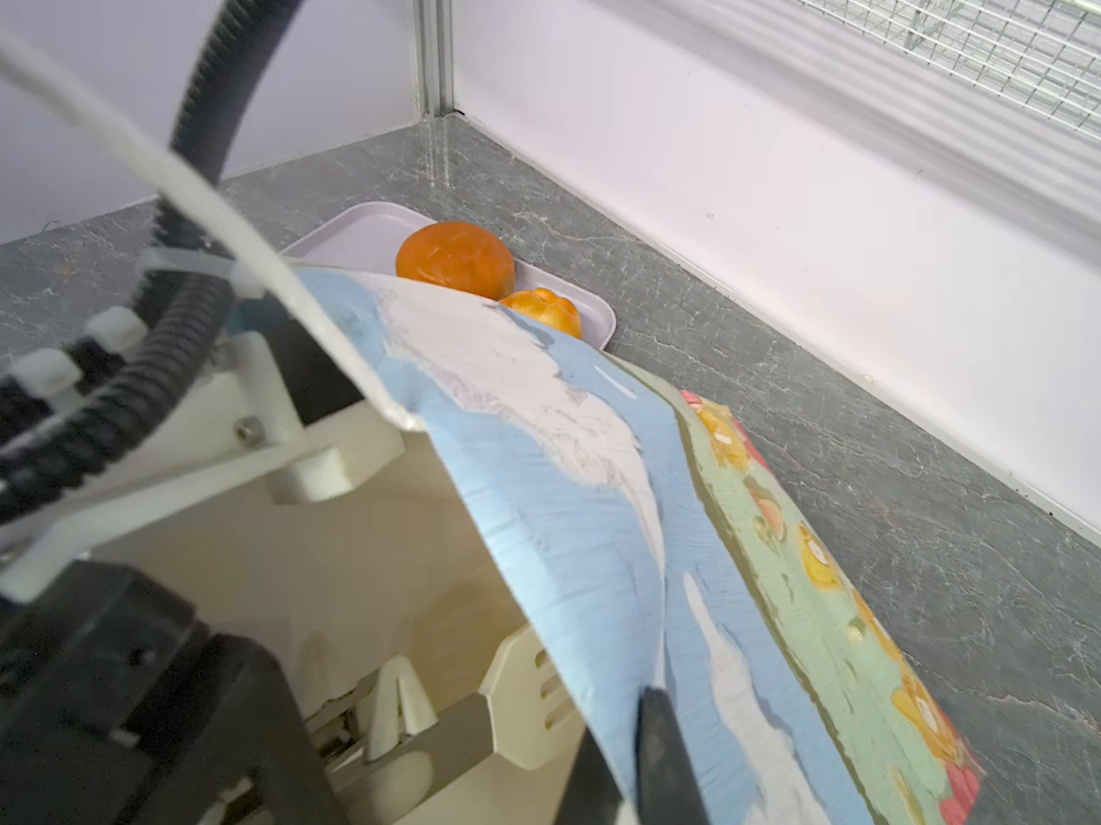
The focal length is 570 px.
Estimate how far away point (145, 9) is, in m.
0.489
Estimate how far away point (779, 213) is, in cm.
54.1
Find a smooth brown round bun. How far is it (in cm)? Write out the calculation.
Position in the image: (456, 253)
Edge pixels: (404, 242), (514, 270)
Size in the image = sqrt((514 - 404)^2 + (270 - 242)^2) = 114 px
Actual size: about 8.9 cm
Depth = focal length * actual size / size in the image = 570 * 8.9 / 114 = 44.5 cm
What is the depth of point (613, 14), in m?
0.553
